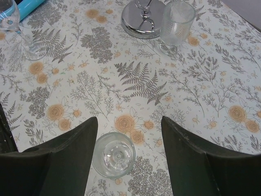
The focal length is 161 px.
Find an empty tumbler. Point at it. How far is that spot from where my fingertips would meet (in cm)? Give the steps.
Where the fingertips would meet: at (129, 120), depth ≈ 14.9 cm
Empty tumbler: at (114, 154), depth ≈ 28.4 cm
Ahead = object depth - fingertip depth = 28.4 - 14.9 = 13.5 cm
Right of the fingertips ≈ -2.7 cm
Down from the fingertips ≈ 7.8 cm
Distance = √(ahead² + right² + down²) = √(13.5² + (-2.7)² + 7.8²) = 15.8 cm
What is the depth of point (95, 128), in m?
0.14
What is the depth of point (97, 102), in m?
0.39
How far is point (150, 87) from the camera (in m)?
0.40
